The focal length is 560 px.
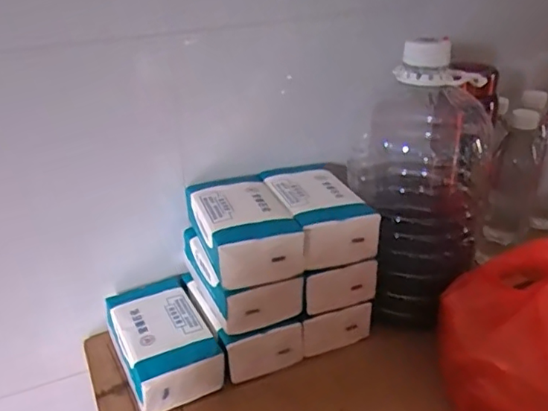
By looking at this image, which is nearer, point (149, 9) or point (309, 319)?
point (149, 9)

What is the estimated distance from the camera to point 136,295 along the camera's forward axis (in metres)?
0.667

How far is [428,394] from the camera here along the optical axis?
0.590 metres

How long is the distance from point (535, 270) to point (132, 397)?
452 millimetres

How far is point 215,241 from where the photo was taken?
54.7 centimetres

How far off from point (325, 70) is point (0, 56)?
515 millimetres

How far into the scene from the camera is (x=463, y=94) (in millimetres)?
633

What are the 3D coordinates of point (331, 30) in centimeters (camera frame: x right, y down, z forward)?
(8.7, -26.4, 84.3)

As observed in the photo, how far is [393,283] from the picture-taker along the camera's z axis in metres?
0.675

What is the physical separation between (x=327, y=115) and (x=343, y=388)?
53.5 centimetres

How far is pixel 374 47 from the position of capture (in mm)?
965

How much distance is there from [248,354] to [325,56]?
50.0 cm

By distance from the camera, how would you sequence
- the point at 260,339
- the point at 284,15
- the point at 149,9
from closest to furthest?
the point at 149,9 → the point at 260,339 → the point at 284,15

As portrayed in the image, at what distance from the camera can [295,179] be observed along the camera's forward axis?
671mm

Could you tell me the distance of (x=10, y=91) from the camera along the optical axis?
25.49 inches

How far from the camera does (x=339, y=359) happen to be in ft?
2.113

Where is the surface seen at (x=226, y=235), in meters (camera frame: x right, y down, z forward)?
(-0.046, 0.030, 0.549)

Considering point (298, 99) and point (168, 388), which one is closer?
point (168, 388)

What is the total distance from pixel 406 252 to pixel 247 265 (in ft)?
0.676

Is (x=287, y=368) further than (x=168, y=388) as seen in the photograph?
Yes

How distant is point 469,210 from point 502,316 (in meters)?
0.134

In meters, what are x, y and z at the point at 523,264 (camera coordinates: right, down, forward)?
(0.270, 0.064, 0.605)

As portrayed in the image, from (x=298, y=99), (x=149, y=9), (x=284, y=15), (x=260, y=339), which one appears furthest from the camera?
(x=298, y=99)
